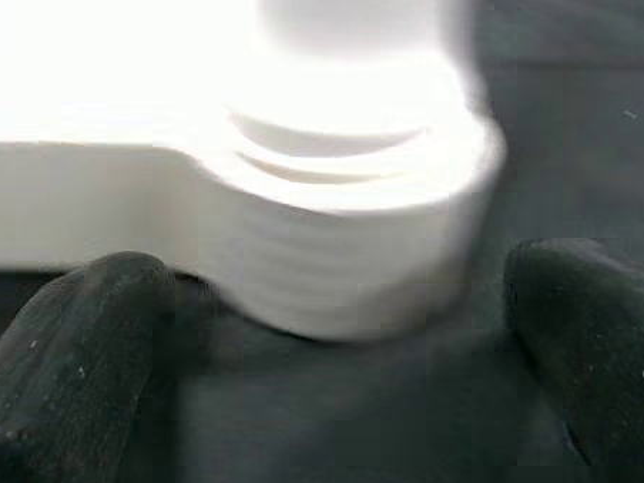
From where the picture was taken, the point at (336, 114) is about 0.08 m away.
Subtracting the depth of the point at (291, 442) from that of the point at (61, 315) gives -0.02 m.
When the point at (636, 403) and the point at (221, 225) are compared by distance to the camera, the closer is the point at (636, 403).
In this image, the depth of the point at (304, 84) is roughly 0.08 m.
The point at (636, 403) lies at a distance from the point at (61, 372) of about 0.06 m.
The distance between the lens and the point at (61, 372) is 0.06 m.
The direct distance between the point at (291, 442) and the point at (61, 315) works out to 0.04 m.
